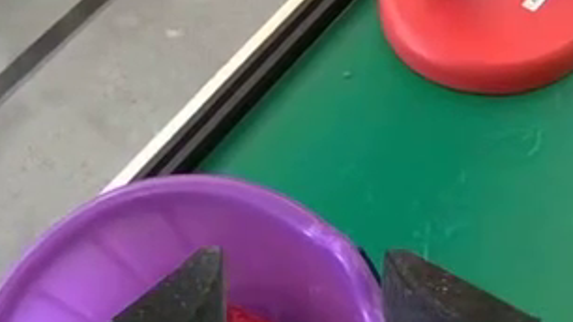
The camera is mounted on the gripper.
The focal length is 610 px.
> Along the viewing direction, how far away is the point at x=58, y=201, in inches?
54.3 in
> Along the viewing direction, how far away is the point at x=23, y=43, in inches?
65.0 in
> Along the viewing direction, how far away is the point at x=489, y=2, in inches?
15.5 in
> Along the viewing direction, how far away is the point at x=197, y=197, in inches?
9.8 in
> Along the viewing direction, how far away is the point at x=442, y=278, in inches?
3.6 in
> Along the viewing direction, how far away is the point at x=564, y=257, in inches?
13.5 in
